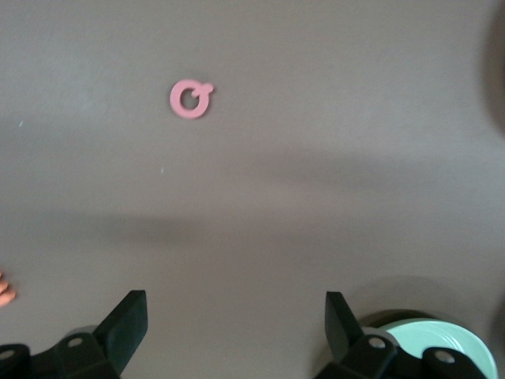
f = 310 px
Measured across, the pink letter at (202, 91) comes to 33 mm.
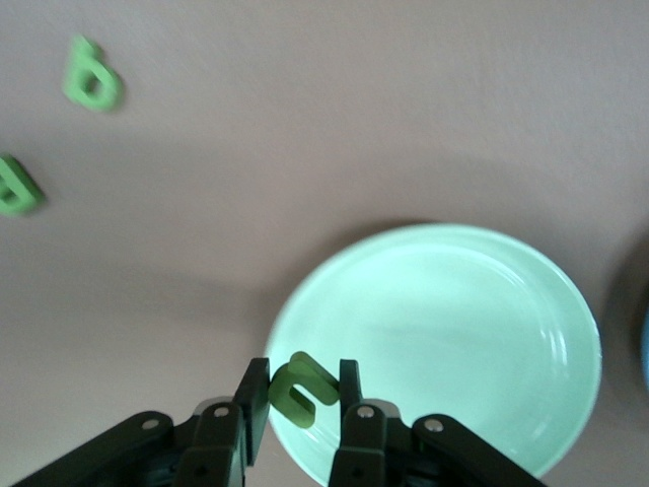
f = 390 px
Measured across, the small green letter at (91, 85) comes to 26 mm.
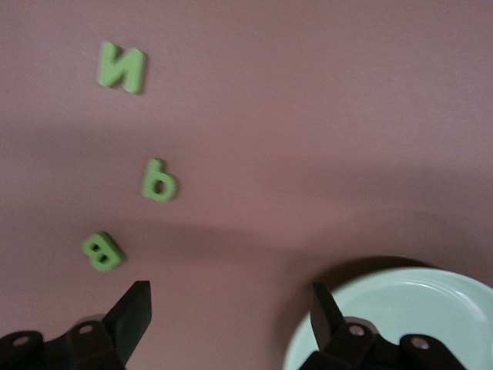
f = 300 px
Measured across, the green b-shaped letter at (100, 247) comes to 33 mm.
